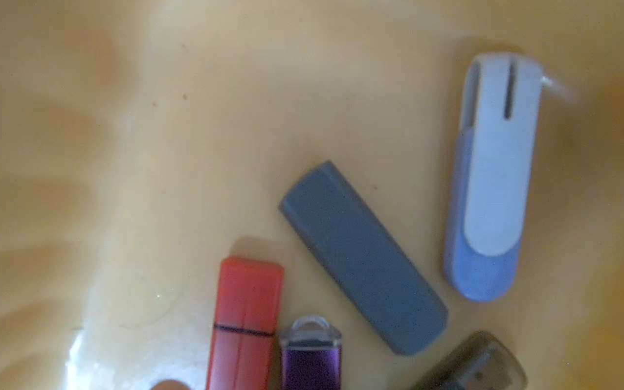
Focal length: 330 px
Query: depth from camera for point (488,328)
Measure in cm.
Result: 9.6 centimetres
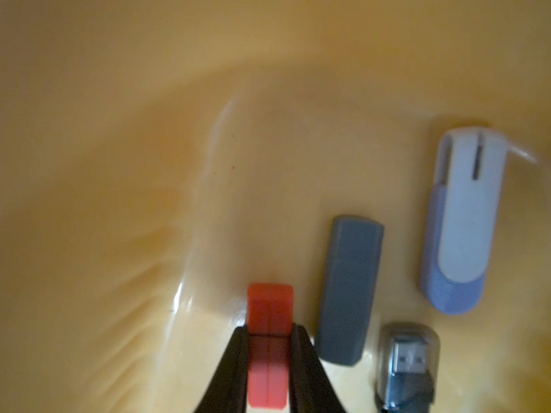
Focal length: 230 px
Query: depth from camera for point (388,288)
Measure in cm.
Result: 9.3 centimetres
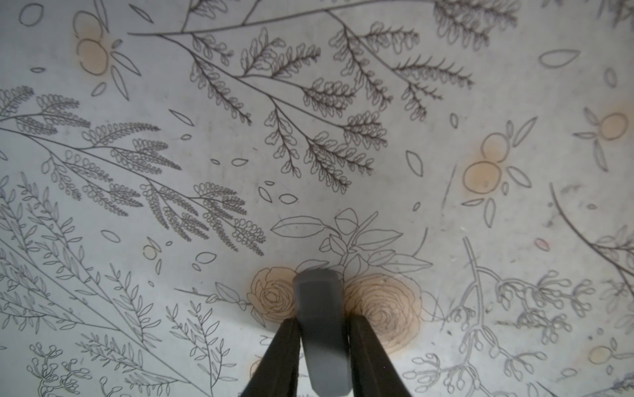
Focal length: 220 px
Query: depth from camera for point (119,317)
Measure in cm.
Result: 9.9 centimetres
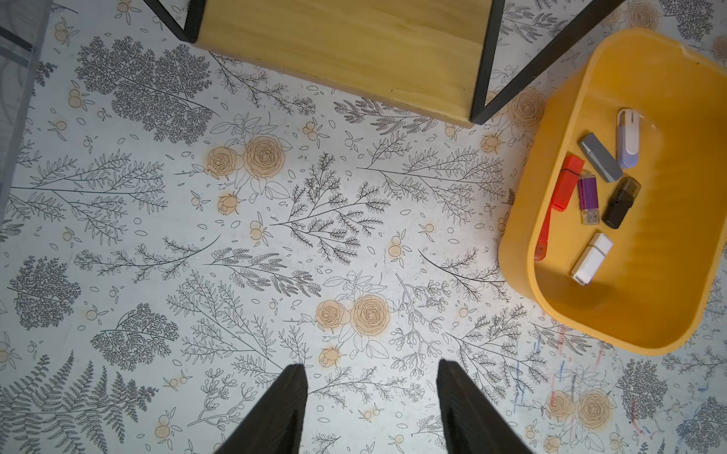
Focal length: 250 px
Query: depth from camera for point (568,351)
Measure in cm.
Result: 27.1 centimetres
